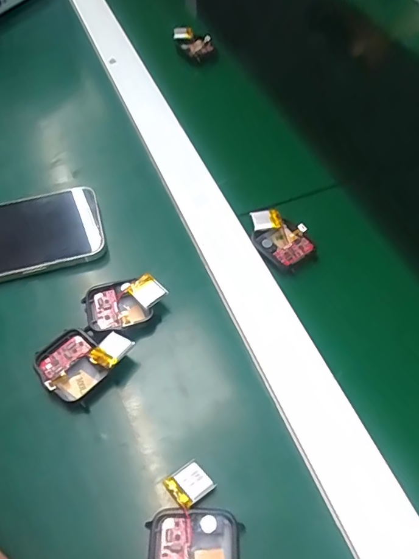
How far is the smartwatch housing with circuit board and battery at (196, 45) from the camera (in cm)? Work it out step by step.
Endpoints: (172, 37), (215, 53)
Real size: about 5.1 cm
Size in the image = sqrt((215 - 172)^2 + (53 - 37)^2) = 46 px
Focal length: about 430 px
Distance from the camera = focal length * real size / size in the image = 430 * 5.1 / 46 = 47.7 cm
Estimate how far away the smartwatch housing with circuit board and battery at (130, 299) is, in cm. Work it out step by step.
Endpoints: (85, 313), (168, 292)
Real size: about 5.7 cm
Size in the image = sqrt((168 - 85)^2 + (313 - 292)^2) = 86 px
Distance from the camera = focal length * real size / size in the image = 430 * 5.7 / 86 = 28.5 cm
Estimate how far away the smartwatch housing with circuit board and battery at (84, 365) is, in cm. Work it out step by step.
Endpoints: (112, 331), (52, 393)
Real size: about 5.3 cm
Size in the image = sqrt((112 - 52)^2 + (393 - 331)^2) = 86 px
Distance from the camera = focal length * real size / size in the image = 430 * 5.3 / 86 = 26.5 cm
